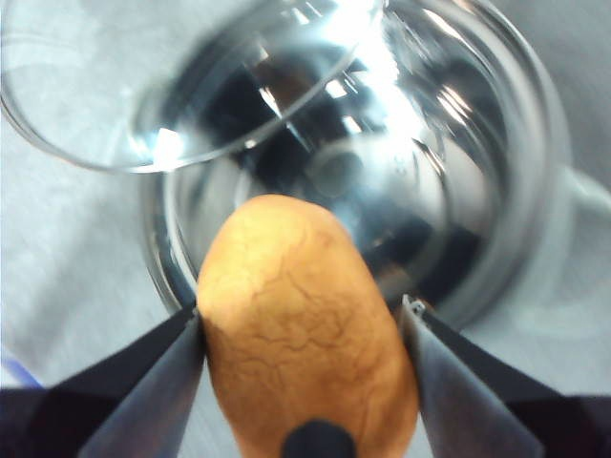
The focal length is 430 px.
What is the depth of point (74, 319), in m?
0.441
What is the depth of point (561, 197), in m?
0.198
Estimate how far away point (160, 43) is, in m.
0.491
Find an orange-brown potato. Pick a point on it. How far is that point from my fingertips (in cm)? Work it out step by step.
Where the fingertips would meet: pixel (312, 310), depth: about 13.4 cm
Orange-brown potato: pixel (304, 343), depth: about 9.8 cm
Forward = object depth - fingertip depth = 9.8 - 13.4 = -3.6 cm
Right of the fingertips: about -0.2 cm
Down from the fingertips: about 0.0 cm
Straight-line distance = sqrt(forward^2 + right^2 + down^2) = sqrt((-3.6)^2 + (-0.2)^2 + 0.0^2) = 3.6 cm
